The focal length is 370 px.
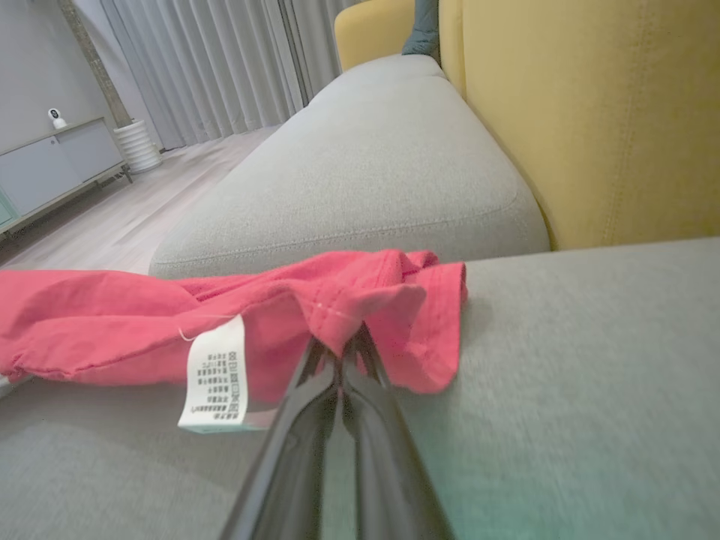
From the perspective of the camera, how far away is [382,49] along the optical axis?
2.40 m

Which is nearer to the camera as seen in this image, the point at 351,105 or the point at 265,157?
the point at 265,157

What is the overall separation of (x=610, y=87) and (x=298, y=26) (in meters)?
3.52

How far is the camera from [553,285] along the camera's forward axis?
0.24 metres

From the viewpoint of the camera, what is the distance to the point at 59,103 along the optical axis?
2.65m

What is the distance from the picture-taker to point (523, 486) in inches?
5.09

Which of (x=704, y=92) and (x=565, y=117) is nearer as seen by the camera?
(x=704, y=92)

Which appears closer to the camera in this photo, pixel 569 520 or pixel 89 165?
pixel 569 520

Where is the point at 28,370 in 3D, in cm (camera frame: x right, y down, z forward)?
(-19.8, 6.0, 20.0)

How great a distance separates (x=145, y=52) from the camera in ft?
11.02

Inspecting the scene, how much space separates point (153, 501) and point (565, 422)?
179 millimetres

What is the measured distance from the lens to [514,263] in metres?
0.27

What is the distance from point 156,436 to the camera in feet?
0.59

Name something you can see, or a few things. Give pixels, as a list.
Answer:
- care label (215, 375)

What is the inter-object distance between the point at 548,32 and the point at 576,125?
12.7cm

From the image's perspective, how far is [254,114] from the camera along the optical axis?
3.59 meters

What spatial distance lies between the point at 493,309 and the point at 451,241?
8.87 inches

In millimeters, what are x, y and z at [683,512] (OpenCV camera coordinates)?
(105, 78, 114)
